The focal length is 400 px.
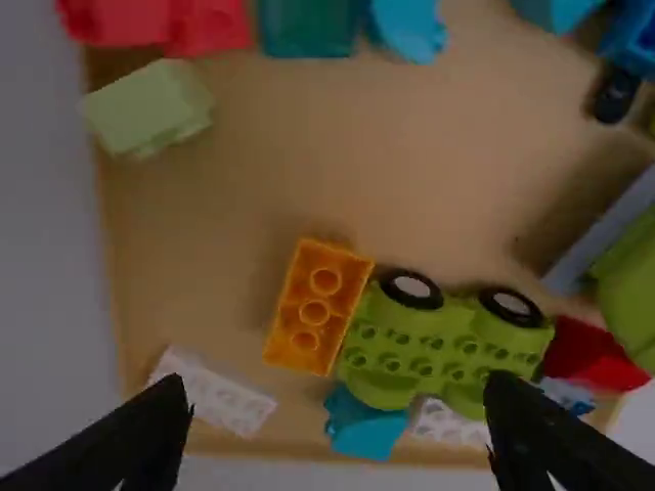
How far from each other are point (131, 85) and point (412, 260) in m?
0.13

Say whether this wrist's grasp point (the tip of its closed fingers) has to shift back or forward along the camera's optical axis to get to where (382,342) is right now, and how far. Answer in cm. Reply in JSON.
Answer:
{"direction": "forward", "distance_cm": 8.4}

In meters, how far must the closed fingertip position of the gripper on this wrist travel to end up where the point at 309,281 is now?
0.07

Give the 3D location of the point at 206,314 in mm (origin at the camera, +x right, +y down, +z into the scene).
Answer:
(-64, 32, 196)

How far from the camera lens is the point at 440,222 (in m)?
0.18

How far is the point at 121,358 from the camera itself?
20.3 cm

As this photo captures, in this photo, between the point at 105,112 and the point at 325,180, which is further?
the point at 325,180

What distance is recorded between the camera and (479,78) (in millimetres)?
155

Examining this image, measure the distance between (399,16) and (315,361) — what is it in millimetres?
139

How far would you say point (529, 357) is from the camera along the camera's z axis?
0.612 feet

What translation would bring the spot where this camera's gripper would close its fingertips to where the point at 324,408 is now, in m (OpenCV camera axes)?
(-0.007, 0.055, 0.129)

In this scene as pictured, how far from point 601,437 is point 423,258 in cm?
12.6

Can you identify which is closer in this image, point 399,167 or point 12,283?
point 399,167

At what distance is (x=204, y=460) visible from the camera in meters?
0.25

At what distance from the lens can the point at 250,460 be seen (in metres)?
0.25

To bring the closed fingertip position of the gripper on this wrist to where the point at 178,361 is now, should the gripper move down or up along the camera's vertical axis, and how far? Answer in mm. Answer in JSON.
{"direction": "down", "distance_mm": 23}

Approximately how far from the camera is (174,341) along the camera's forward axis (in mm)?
202

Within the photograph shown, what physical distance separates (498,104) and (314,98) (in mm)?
74

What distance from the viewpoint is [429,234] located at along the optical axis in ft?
0.60

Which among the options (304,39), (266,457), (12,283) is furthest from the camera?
(266,457)

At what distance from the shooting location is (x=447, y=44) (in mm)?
149

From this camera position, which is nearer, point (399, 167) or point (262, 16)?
point (262, 16)

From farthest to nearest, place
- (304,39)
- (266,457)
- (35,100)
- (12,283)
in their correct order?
1. (266,457)
2. (12,283)
3. (35,100)
4. (304,39)

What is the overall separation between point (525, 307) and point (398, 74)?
4.58 inches

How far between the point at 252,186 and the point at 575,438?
0.468ft

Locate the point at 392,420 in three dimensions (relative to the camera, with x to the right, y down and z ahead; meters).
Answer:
(0.027, 0.081, 0.188)

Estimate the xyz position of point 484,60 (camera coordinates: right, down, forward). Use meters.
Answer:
(0.057, -0.072, 0.152)
